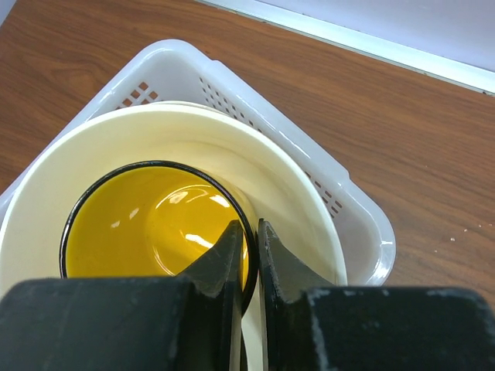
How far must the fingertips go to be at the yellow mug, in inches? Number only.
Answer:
2.4
